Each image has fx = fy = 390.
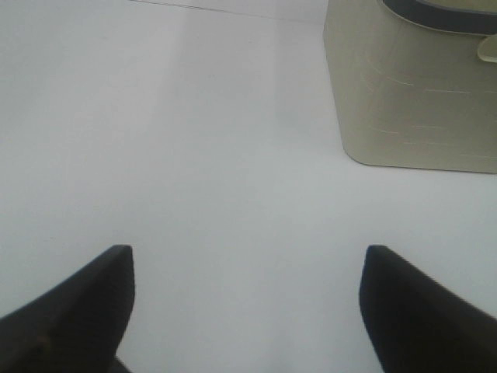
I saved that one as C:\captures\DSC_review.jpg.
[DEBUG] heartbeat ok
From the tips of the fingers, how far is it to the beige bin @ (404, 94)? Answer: around 29.4 cm
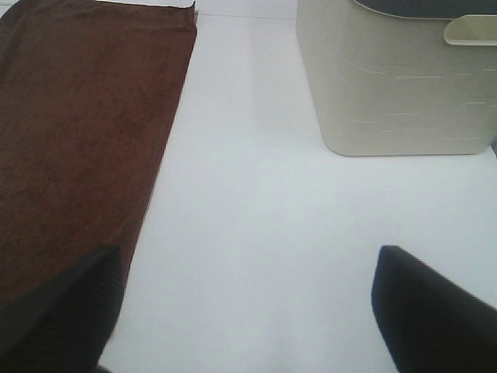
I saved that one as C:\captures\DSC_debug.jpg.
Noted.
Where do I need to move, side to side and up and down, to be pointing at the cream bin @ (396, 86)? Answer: right by 14.3 cm and up by 1.8 cm
